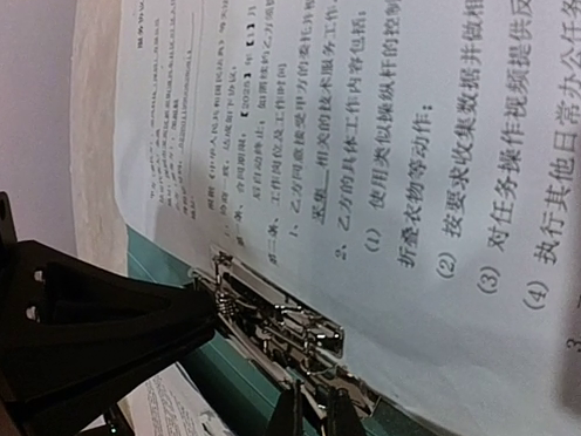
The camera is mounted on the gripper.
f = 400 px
(1) Estimate the real-world distance between the silver clip at (280, 324) and the spot at pixel (540, 231). Use inches. Return JSON.
Solution: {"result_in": 3.0}
(2) Is the spot at pixel (485, 351) located more distant from the camera compared to the spot at pixel (16, 193)? Return JSON.
Solution: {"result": false}
(3) depth from camera for the silver clip at (280, 324)
Use inches. Return JSON.
Solution: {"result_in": 4.4}
